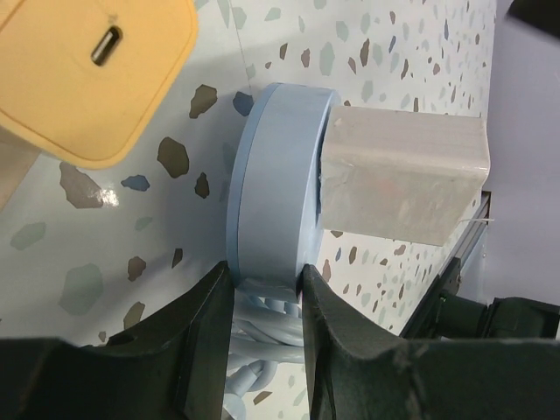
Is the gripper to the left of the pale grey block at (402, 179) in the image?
yes

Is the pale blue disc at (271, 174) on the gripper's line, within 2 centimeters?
no

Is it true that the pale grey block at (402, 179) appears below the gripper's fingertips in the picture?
No.

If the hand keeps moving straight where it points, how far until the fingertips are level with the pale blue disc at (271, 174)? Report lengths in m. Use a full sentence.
The pale blue disc at (271, 174) lies ahead of the gripper tips, along the gripper axis, by 0.007 meters.

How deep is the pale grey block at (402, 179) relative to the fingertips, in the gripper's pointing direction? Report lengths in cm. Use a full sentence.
The forward offset of the pale grey block at (402, 179) from the gripper's fingertips along the tool axis is 0.7 centimeters.

